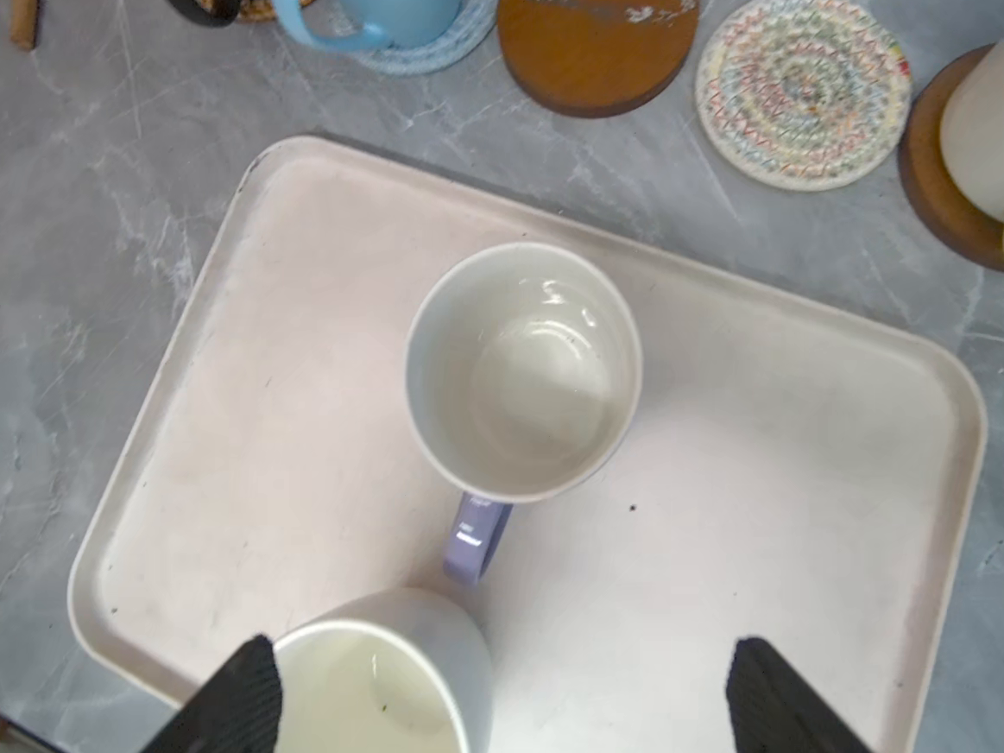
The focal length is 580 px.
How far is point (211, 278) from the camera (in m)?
0.317
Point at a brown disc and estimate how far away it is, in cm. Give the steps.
Position in the image: (598, 2)
Edge pixels: (497, 17), (697, 17)
Apparent span = 697 - 497 = 200 px
Physical span: about 10.8 cm
Depth = focal length * physical span / apparent span = 580 * 10.8 / 200 = 31.3 cm
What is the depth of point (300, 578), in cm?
28.7
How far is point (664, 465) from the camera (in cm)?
27.5
